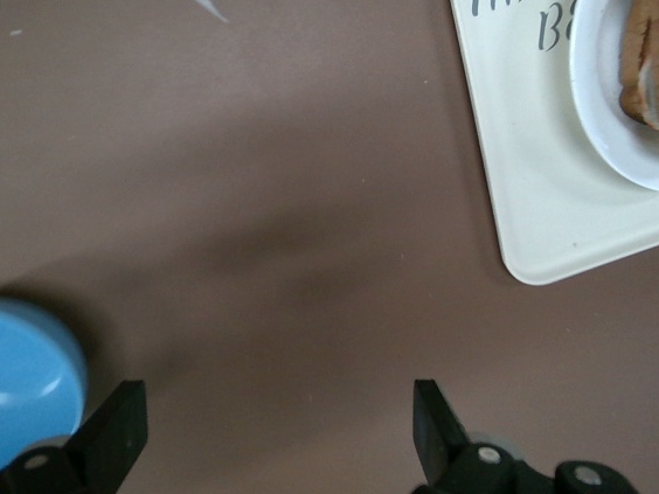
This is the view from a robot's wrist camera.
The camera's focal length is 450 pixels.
Fingertips to the plate at column 626, row 144: how far (inches)? Just the number.
=> 13.4
